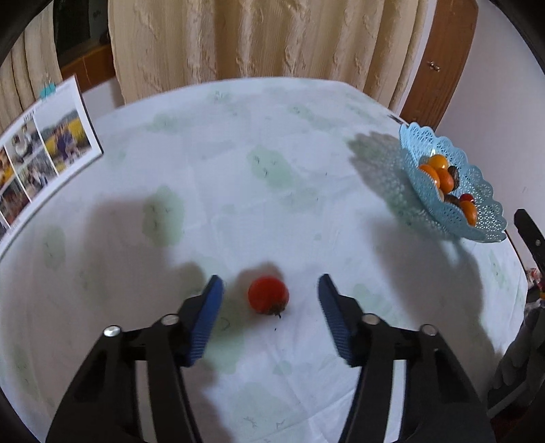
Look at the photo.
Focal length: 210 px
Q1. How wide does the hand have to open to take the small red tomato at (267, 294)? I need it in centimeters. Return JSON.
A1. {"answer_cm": 2.8}

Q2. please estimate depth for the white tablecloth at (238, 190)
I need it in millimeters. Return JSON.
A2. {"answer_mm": 198}

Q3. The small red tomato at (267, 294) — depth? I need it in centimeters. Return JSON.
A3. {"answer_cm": 12.8}

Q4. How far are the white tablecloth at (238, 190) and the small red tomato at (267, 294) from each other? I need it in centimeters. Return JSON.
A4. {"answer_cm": 10.9}

